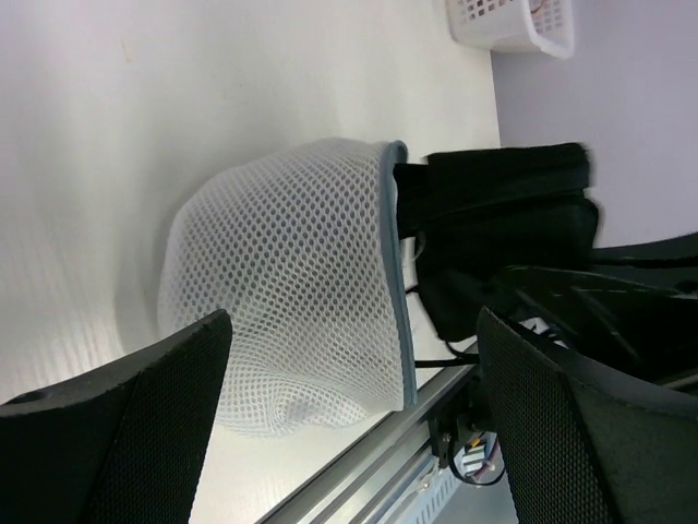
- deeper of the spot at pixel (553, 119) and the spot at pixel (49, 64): spot at pixel (553, 119)
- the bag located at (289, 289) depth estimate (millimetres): 199
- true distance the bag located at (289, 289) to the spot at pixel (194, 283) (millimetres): 53
